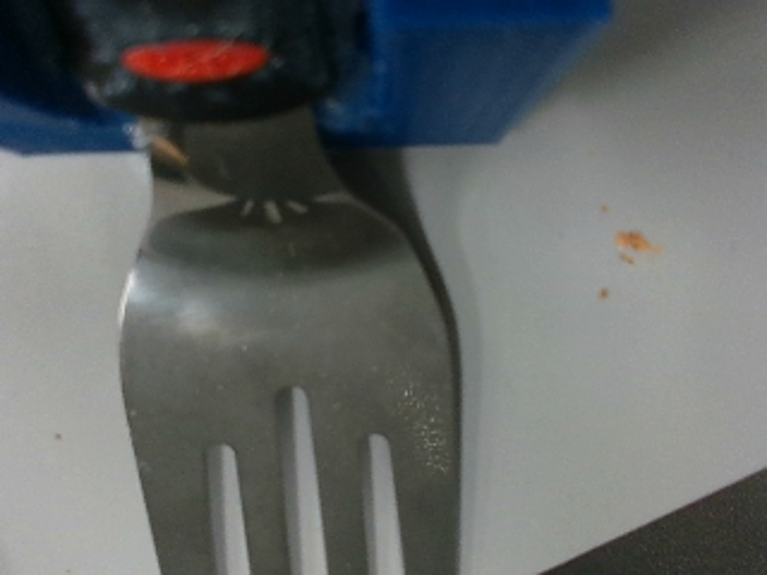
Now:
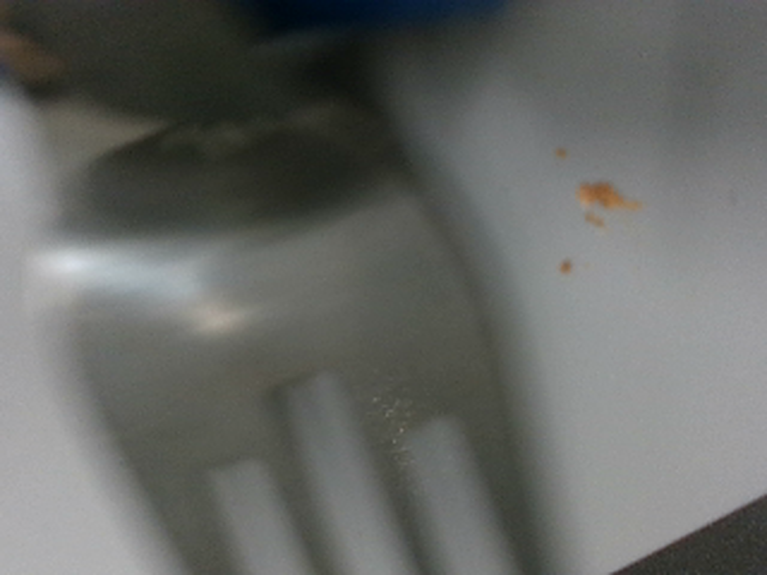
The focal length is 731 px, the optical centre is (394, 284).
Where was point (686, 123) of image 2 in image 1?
[700, 191]
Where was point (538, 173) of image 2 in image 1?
[586, 223]
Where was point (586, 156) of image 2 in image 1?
[623, 212]
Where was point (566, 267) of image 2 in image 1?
[604, 294]
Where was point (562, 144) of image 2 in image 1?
[605, 203]
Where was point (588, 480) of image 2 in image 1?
[611, 458]
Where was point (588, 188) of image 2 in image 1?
[623, 235]
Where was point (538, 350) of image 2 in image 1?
[577, 356]
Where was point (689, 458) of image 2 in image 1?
[690, 445]
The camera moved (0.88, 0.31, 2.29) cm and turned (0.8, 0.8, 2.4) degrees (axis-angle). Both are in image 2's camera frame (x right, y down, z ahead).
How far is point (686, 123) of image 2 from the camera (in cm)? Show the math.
In image 1: (700, 191)
Lens distortion: small
Without the rotation = (700, 191) rotated by (-0.8, -0.8, -2.4) degrees = (684, 189)
Parallax in y = 189 − 123 = 66 px
Pixels from centre = 189 − 284 = -95 px
Depth = (focal length × move down − pixels from centre × move ahead) ÷ parallax = (731 × 0.31 − (-95) × 2.29) ÷ 66 = (226.61 − (-217.55)) ÷ 66 = 444.16 ÷ 66 = 6.7 cm
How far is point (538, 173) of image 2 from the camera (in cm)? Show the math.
In image 1: (586, 223)
Lens distortion: small
Without the rotation = (586, 223) rotated by (-0.8, -0.8, -2.4) degrees = (572, 226)
Parallax in y = 226 − 173 = 53 px
Pixels from centre = 226 − 284 = -58 px
Depth = (focal length × move down − pixels from centre × move ahead) ÷ parallax = (731 × 0.31 − (-58) × 2.29) ÷ 53 = (226.61 − (-132.82)) ÷ 53 = 359.43 ÷ 53 = 6.8 cm
